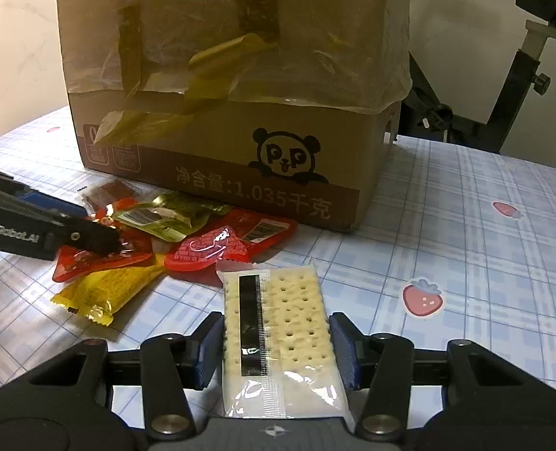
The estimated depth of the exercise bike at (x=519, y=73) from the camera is 25.8 in.
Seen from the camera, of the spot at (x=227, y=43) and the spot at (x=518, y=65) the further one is the spot at (x=518, y=65).
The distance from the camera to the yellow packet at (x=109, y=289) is 7.0 in.
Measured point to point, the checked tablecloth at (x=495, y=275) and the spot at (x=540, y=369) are 3.0 in apart.
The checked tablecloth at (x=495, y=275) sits 8.0 in from the camera.
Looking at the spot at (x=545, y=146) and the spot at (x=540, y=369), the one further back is the spot at (x=545, y=146).
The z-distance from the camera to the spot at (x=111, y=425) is 2.0 in.
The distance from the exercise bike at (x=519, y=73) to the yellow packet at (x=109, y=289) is 35.4 in.
